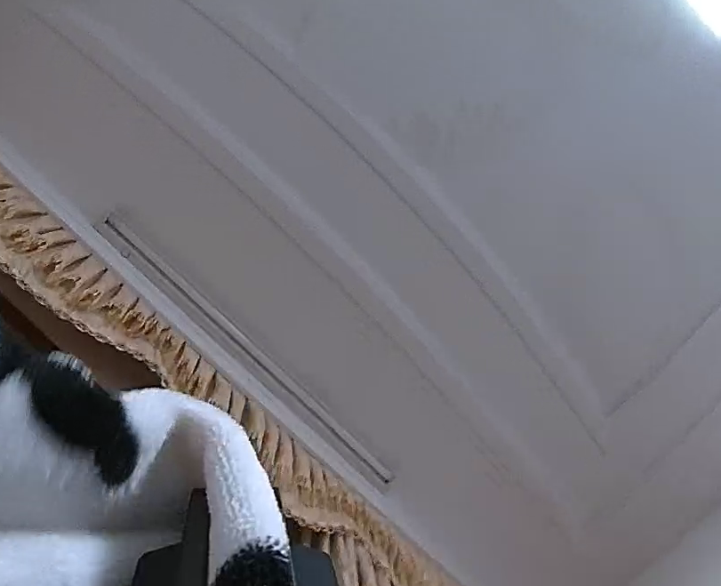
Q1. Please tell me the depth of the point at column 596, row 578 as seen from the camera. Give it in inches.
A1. roughly 77.4 inches

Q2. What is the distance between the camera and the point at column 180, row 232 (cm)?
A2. roughly 150.9 centimetres

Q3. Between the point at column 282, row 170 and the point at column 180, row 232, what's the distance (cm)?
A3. roughly 34.2 centimetres

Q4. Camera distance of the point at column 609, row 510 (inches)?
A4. roughly 74.8 inches

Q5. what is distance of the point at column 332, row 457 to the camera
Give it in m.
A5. roughly 1.673 metres

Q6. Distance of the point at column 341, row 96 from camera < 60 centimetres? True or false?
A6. false

